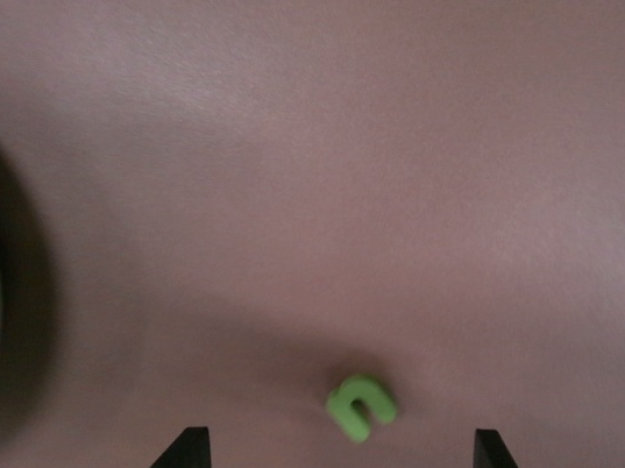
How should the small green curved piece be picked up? Gently, by its outer sides
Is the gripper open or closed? Open
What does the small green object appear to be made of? It appears to be made of plastic or foam, with a smooth, matte finish.
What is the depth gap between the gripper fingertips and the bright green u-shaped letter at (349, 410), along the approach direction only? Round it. Moving straight along its axis, the tool tip reaches the level of the bright green u-shaped letter at (349, 410) after 1 inch.
